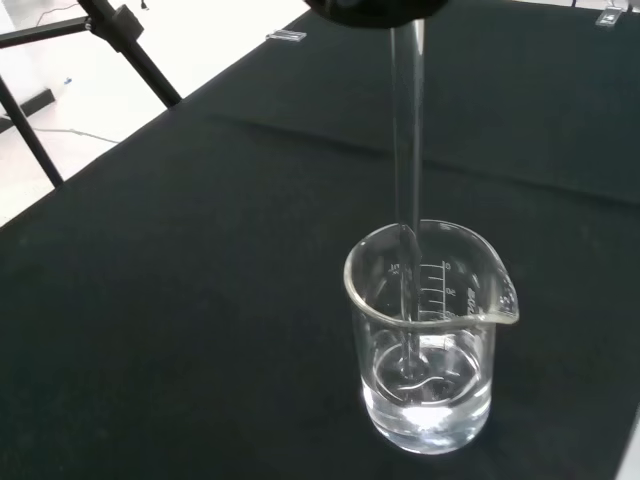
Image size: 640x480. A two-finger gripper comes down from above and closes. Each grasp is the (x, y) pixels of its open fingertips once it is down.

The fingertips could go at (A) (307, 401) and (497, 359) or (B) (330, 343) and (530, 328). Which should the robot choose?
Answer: B

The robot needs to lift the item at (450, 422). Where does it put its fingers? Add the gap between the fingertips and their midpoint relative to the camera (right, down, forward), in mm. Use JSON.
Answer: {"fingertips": [[339, 279], [518, 289]], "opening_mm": 84, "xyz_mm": [49, 21, 294]}

